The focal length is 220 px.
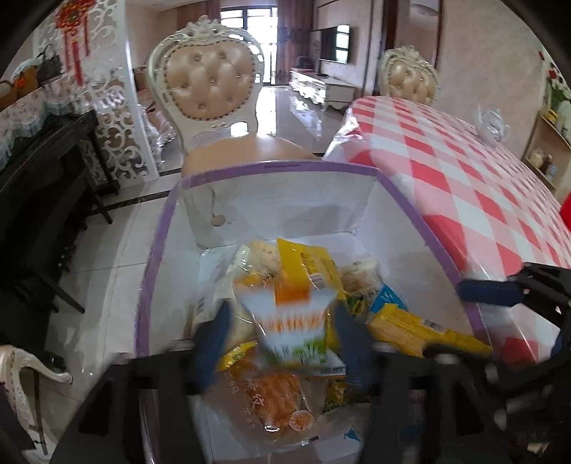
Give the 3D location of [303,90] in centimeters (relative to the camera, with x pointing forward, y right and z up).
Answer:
(291.5, 34.8, 254.4)

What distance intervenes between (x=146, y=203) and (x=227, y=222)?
139.5 centimetres

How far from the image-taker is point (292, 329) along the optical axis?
108 mm

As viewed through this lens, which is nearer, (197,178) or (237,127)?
(197,178)

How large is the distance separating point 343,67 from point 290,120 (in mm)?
1386

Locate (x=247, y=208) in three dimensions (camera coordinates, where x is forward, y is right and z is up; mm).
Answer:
(261, -42, 45)

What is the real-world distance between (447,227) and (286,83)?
4968 mm

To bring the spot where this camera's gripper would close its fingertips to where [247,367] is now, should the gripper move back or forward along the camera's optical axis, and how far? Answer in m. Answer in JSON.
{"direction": "forward", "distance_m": 0.026}

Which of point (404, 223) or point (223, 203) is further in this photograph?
point (223, 203)

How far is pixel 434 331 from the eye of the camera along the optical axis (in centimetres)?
12.2

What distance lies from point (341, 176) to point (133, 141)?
1642mm

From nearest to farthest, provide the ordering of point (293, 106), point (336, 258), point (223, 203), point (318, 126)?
point (223, 203)
point (336, 258)
point (318, 126)
point (293, 106)

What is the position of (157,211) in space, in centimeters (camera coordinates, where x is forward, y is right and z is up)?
(126.0, -80.7, 22.7)

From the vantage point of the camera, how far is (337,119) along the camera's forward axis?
2.501m

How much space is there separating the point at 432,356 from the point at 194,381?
0.090 metres

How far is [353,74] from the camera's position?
2245 millimetres

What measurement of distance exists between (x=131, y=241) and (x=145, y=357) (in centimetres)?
133.7

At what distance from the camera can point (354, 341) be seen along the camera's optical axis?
78 mm

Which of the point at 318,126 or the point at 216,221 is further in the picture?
the point at 318,126

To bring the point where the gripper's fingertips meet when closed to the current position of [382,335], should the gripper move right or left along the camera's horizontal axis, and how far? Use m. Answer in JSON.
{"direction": "right", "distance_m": 0.073}

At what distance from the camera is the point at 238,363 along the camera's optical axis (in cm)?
15.8

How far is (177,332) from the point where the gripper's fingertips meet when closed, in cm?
10.6

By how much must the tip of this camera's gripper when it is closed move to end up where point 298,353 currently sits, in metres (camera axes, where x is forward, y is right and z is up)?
(-0.024, 0.009, -0.022)

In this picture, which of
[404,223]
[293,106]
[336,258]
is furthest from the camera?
[293,106]

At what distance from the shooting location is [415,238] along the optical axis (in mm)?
194

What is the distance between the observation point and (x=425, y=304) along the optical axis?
0.603ft

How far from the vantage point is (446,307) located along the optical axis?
0.509ft
